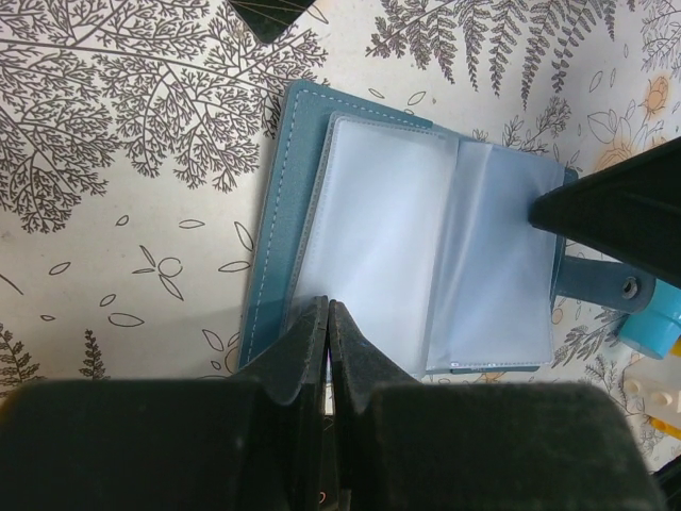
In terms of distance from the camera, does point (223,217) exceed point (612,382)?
no
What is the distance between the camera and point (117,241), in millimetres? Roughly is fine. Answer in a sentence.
It's roughly 122 millimeters from the lens.
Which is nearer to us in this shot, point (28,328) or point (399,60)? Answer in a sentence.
Point (28,328) sits closer.
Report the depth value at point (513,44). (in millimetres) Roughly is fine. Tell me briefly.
Looks like 174 millimeters.
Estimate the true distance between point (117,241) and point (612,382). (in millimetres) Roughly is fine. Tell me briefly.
Roughly 298 millimeters in a straight line.
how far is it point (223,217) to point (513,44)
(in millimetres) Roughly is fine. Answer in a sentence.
The distance is about 141 millimeters.
